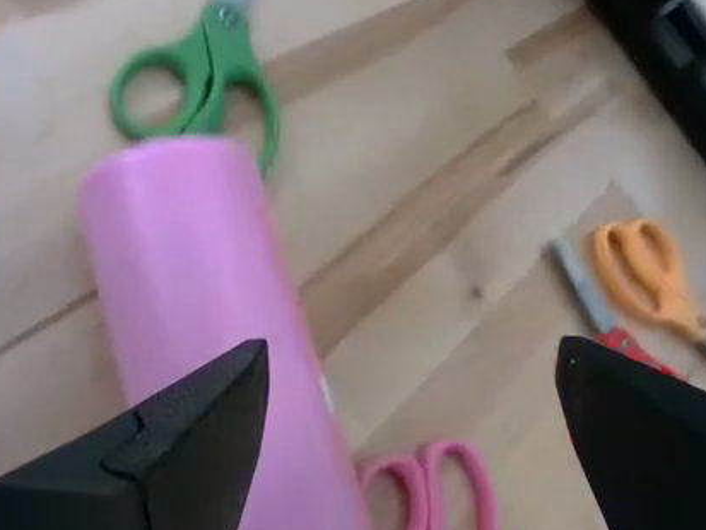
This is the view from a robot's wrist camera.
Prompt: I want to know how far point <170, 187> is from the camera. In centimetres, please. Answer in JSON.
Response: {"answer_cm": 13.5}

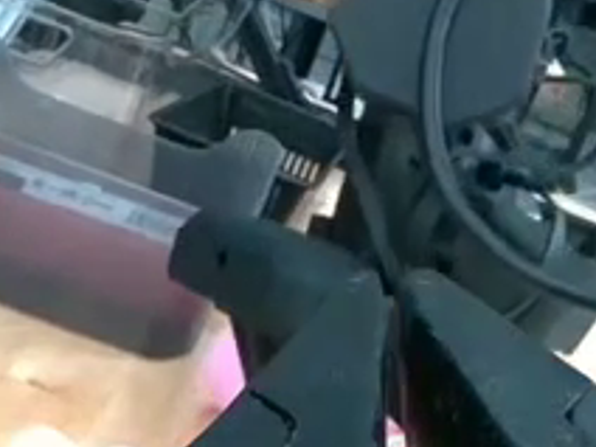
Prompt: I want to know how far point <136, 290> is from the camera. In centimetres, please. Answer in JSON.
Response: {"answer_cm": 41.0}

